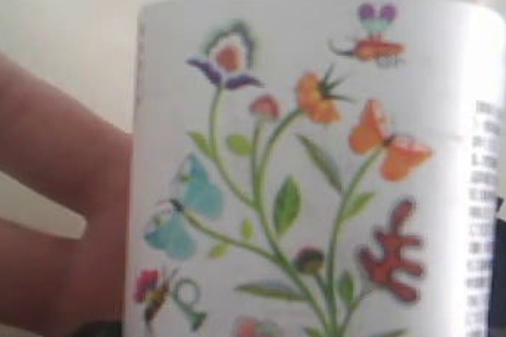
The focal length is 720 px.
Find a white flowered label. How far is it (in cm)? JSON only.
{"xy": [316, 130], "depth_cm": 9.2}
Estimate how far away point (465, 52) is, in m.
0.096
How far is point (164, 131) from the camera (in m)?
0.098
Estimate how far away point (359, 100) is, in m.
0.092
